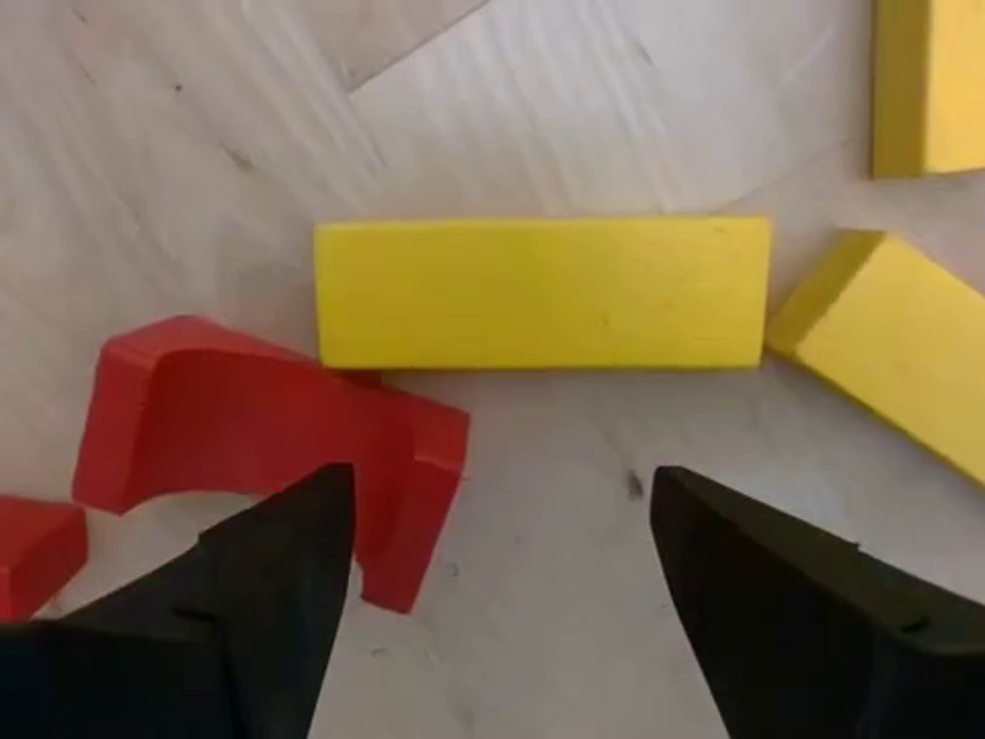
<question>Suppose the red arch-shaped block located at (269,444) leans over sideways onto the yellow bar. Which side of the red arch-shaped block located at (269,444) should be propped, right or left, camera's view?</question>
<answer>right</answer>
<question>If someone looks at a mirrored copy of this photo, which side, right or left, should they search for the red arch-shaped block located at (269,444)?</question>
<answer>right</answer>
